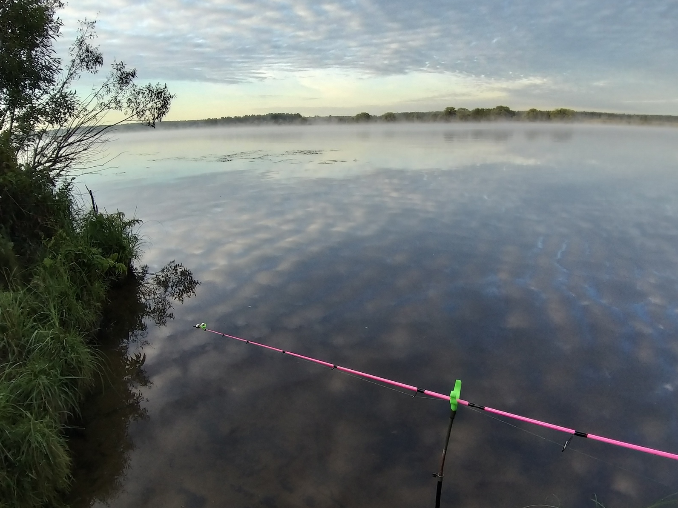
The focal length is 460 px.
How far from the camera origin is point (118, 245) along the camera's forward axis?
422 inches

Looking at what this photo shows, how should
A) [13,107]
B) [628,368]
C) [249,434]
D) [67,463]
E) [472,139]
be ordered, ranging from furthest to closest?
[472,139] → [13,107] → [628,368] → [249,434] → [67,463]

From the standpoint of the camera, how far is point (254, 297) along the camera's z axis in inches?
398

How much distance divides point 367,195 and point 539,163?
18143mm

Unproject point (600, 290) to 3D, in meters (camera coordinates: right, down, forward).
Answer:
(5.86, 0.83, 10.11)

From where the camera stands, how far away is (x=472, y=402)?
6.42m

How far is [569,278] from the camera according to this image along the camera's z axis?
1090 centimetres

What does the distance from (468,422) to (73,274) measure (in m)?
7.32

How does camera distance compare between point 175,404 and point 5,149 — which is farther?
point 5,149

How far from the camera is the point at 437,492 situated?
339cm

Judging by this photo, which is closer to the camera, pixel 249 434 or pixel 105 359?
pixel 249 434

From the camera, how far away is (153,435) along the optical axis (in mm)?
5776

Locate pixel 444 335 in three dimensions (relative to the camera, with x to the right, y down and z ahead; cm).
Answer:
(193, 149, 826)

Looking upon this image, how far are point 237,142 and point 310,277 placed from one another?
72033 millimetres

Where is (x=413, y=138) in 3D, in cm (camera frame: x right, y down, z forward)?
(1172, -1796, 7238)

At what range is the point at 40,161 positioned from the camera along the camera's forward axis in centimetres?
1018

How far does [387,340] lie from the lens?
26.5 feet

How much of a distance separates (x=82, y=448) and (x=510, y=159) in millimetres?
35123

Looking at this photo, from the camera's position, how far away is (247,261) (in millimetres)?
12475

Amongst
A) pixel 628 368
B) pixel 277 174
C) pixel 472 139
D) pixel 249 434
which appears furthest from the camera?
pixel 472 139

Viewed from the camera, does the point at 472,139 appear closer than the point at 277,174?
No

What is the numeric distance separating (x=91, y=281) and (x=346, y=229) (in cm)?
817

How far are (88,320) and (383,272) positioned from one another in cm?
650
